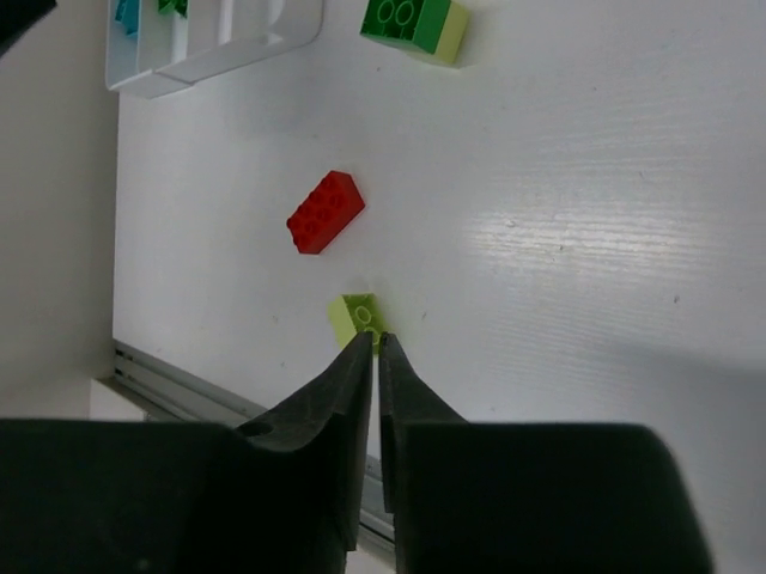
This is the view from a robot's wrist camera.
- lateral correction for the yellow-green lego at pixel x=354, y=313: Left.
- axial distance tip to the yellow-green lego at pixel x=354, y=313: 107 mm.
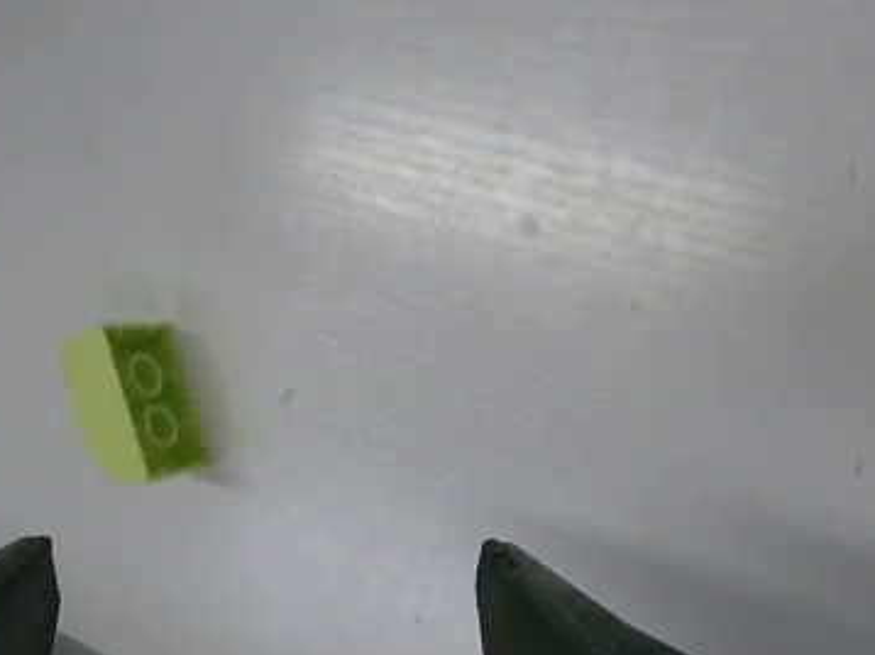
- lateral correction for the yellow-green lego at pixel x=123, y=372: Left.
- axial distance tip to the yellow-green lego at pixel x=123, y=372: 110 mm.
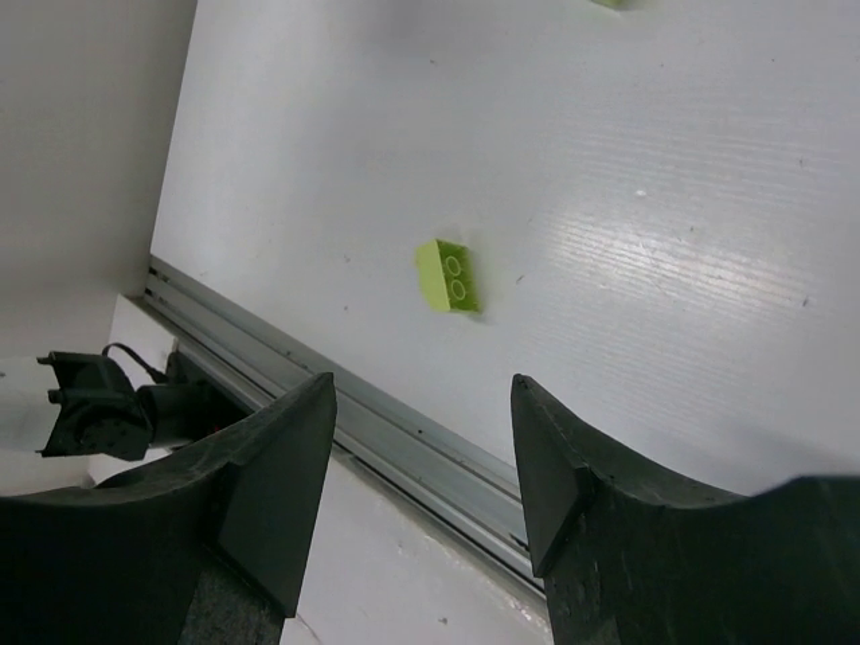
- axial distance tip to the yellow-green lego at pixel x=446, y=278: 145 mm.
